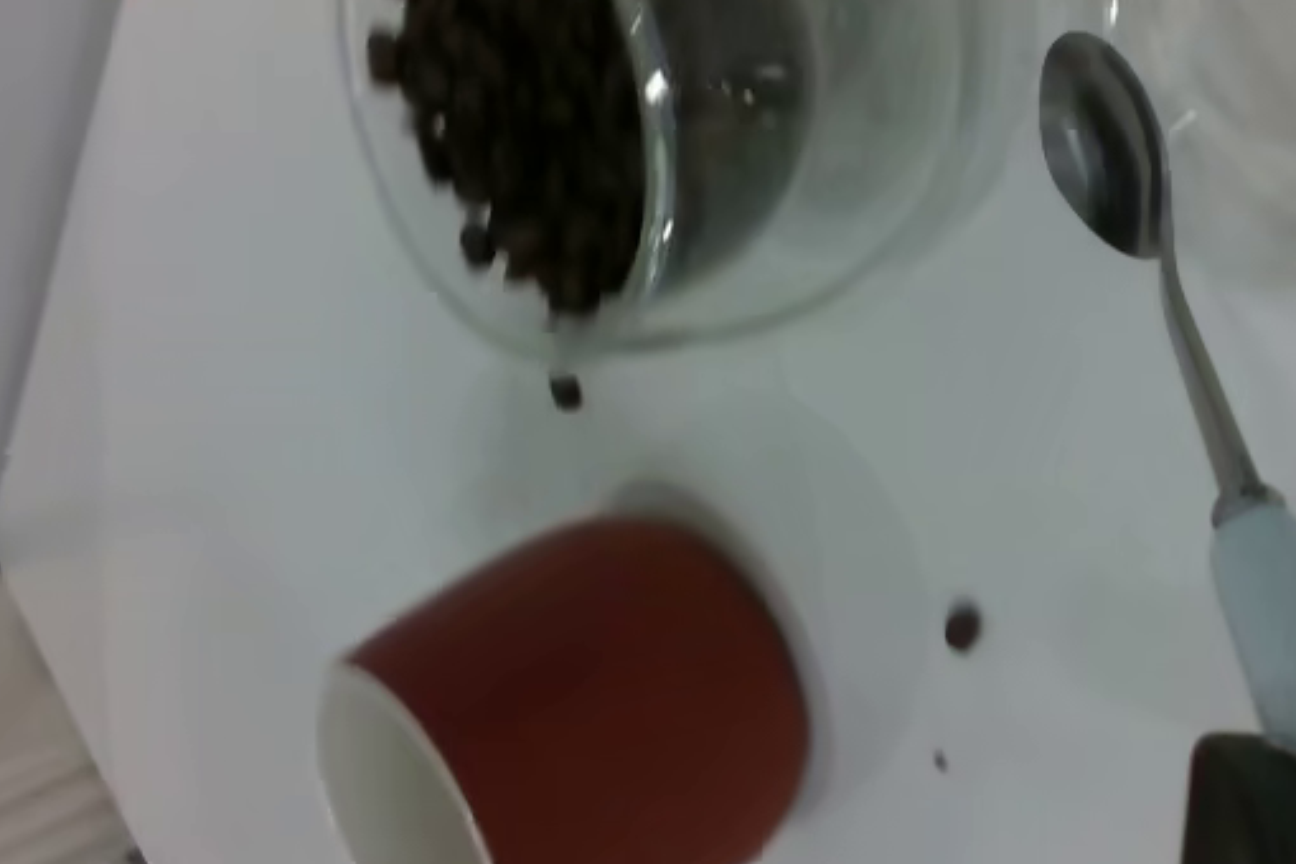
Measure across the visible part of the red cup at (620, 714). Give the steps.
True span: about 11.2 cm
Opposite edges: (356, 861), (775, 630)
Span in the image = sqrt((775 - 356)^2 + (861 - 630)^2) = 478 px
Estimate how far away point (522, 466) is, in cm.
43.1
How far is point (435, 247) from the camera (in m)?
0.417
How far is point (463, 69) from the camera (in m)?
0.261
